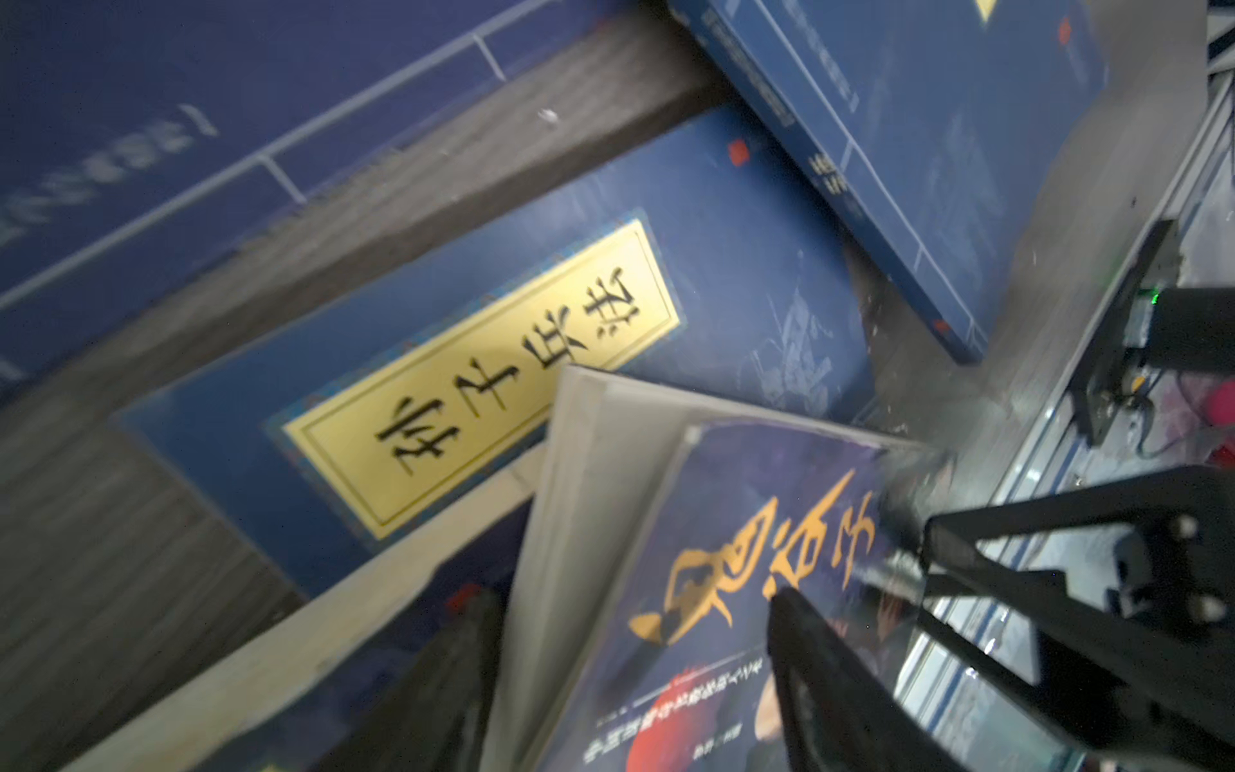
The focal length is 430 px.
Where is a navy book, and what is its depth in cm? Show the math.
Position in the image: (671, 271)
Opposite edges: (244, 535), (840, 235)
Span in pixels = sqrt((840 - 244)**2 + (535 - 235)**2) = 667 px
Real span ~ 18.3 cm
Distance = focal length * real span / span in pixels = 430 * 18.3 / 667 = 11.8 cm
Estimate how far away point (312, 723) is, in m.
0.082
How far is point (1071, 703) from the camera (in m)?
0.174
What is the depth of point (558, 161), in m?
0.114
